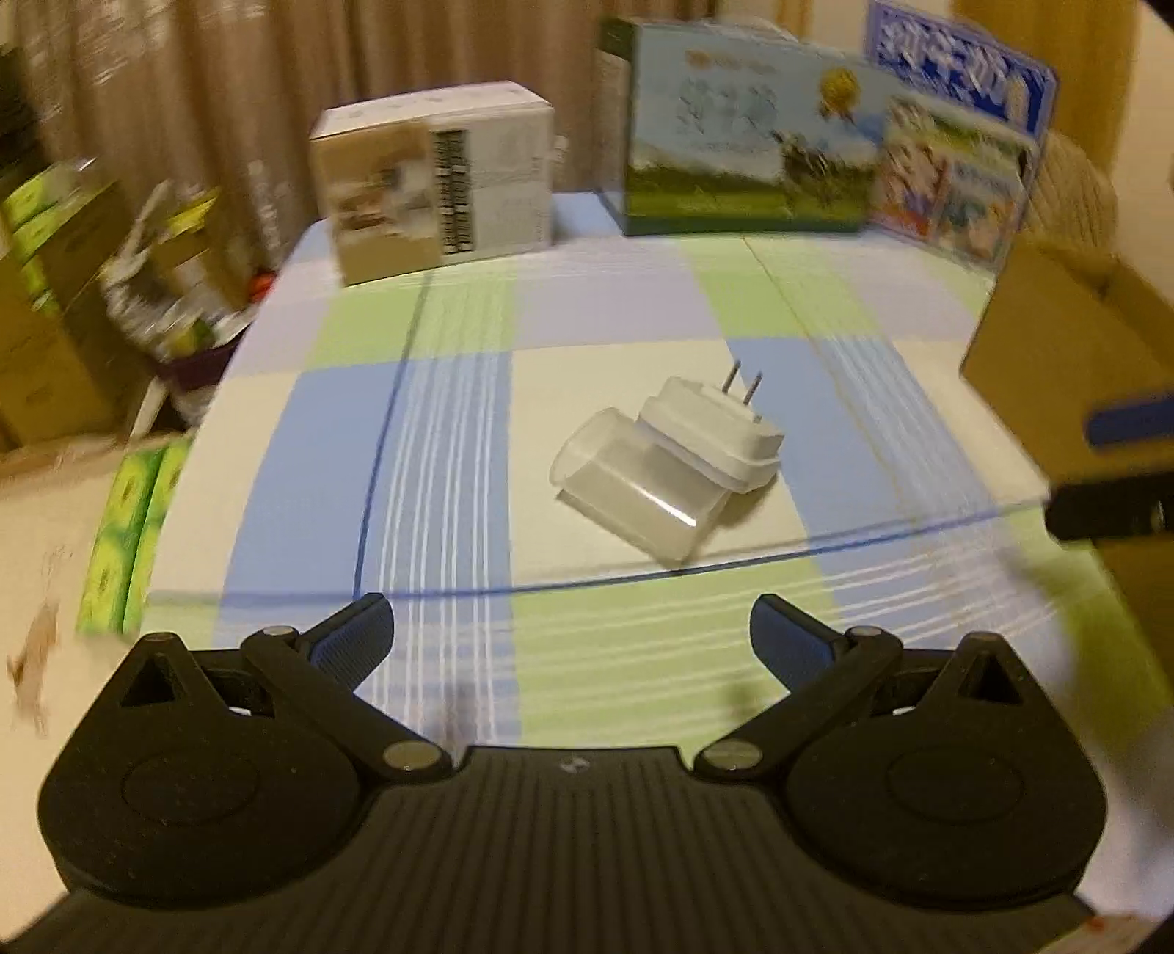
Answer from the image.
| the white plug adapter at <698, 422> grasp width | 36 mm. |
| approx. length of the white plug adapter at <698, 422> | 66 mm. |
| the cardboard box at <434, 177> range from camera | 363 mm. |
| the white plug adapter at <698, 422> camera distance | 240 mm. |
